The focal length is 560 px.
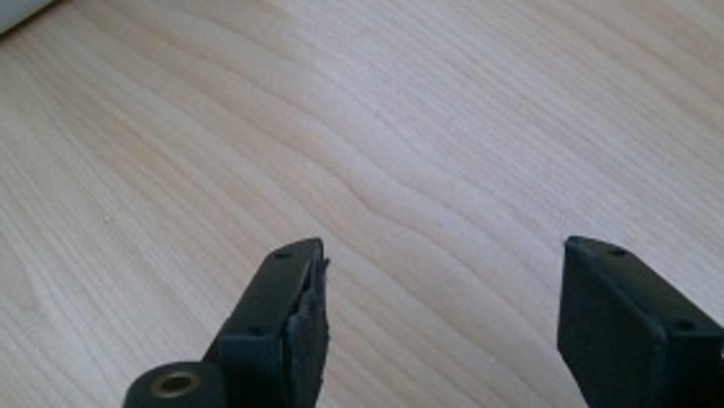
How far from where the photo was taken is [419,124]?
8.23 inches

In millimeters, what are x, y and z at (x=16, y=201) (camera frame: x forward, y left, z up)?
(214, 127, 1)

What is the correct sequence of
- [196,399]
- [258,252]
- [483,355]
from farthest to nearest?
1. [258,252]
2. [483,355]
3. [196,399]

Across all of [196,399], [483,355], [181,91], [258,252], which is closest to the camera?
[196,399]

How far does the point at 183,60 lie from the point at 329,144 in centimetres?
7.1

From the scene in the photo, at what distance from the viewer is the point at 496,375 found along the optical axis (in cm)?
17.4

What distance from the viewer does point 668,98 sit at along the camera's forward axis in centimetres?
20.3

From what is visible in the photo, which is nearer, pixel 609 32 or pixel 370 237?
pixel 370 237

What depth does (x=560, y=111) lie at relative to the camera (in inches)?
8.08

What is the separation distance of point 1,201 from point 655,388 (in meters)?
0.227

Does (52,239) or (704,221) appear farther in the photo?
(52,239)

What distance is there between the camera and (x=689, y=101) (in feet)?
0.661

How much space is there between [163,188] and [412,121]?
95 millimetres

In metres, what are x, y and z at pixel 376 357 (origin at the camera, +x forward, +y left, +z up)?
(0.180, -0.005, -0.051)

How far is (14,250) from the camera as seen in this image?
207mm

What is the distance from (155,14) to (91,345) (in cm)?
13.4

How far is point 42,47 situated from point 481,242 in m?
0.193

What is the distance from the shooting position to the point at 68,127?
22.3 centimetres

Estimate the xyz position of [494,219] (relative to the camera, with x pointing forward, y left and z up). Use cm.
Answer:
(19.3, -4.6, -0.5)

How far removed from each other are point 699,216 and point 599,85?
2.36 inches

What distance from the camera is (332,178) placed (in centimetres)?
20.5

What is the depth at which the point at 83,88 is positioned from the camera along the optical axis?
0.751 ft
